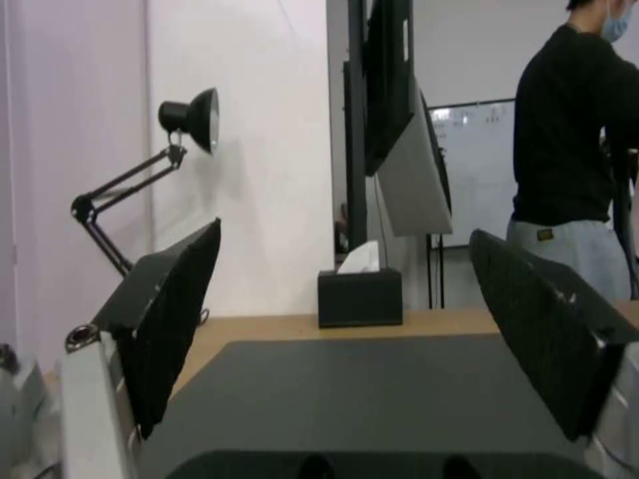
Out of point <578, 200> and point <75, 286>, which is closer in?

point <75, 286>

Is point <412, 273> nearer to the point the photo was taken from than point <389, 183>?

no

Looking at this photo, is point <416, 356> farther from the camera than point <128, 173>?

no

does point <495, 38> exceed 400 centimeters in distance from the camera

no

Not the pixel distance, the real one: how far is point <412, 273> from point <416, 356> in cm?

266.0

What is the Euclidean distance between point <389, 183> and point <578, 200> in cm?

104.4

